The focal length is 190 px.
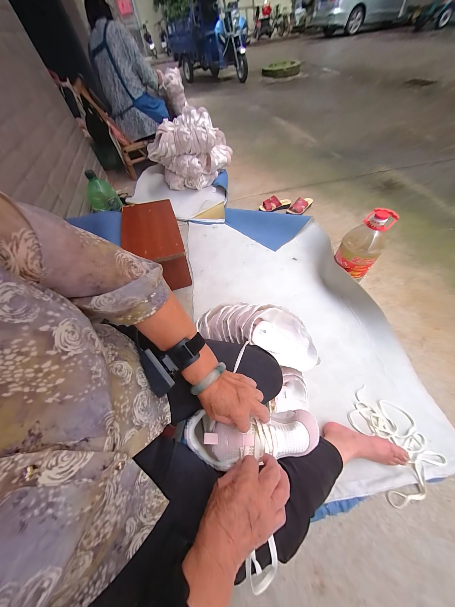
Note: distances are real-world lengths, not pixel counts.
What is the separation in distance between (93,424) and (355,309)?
3.068ft

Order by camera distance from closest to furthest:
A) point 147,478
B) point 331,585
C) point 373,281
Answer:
point 147,478 → point 331,585 → point 373,281

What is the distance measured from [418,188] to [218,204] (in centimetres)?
142.5

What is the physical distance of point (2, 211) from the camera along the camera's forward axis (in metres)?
0.152

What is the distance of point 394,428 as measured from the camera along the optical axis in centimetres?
60.1

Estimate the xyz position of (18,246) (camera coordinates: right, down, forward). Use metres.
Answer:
(-0.173, -0.047, 0.160)

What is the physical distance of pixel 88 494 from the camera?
155mm

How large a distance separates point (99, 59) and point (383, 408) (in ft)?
7.802

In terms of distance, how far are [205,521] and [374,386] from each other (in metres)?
0.701

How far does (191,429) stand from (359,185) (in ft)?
6.047

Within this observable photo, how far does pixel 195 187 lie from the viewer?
1473 mm

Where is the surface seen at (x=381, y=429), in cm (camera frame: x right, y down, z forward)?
(48.1, 39.4, 60.5)

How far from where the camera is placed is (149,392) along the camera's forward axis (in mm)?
285

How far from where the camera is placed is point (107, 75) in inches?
49.56

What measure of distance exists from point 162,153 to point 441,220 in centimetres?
178.9

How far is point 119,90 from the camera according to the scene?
1294 mm

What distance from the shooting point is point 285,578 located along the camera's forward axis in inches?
18.95

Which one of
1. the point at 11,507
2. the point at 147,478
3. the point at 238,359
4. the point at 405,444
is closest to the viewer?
the point at 11,507

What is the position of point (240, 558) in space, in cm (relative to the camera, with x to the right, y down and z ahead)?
(1.5, 28.3, 21.5)

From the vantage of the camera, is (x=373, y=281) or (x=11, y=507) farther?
(x=373, y=281)

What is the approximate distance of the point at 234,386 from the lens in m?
0.301

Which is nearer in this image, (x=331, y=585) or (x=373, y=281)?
(x=331, y=585)

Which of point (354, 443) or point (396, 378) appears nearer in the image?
point (354, 443)
